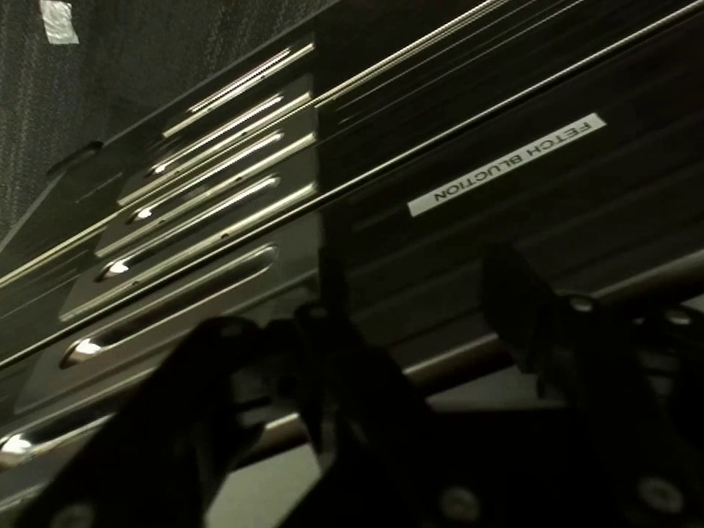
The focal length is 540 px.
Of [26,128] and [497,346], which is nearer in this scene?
[497,346]

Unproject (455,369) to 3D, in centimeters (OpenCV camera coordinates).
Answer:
(3.1, 3.2, 16.1)

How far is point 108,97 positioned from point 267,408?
35.47 inches

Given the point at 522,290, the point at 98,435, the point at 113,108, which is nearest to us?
the point at 98,435

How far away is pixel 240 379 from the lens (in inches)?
4.31

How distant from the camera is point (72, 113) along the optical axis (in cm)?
88.5

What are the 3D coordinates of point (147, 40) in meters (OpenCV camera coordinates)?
(-0.320, -0.349, 0.837)

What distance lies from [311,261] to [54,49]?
2.667 ft

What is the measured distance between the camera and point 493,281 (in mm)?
165

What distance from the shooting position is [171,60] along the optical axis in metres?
0.852

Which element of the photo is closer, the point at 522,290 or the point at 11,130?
the point at 522,290

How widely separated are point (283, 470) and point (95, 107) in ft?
2.880

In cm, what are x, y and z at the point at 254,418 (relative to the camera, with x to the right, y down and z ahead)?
(-2.1, 3.4, 11.8)

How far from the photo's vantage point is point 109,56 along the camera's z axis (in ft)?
2.772

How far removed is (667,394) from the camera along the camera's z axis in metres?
0.121

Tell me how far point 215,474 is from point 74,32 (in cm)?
91.7

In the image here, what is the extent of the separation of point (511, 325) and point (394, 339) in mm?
43

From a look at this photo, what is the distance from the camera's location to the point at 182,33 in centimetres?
83.3

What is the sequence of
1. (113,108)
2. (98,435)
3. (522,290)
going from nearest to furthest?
1. (98,435)
2. (522,290)
3. (113,108)

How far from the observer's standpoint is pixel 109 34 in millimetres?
829

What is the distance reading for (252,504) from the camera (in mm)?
177
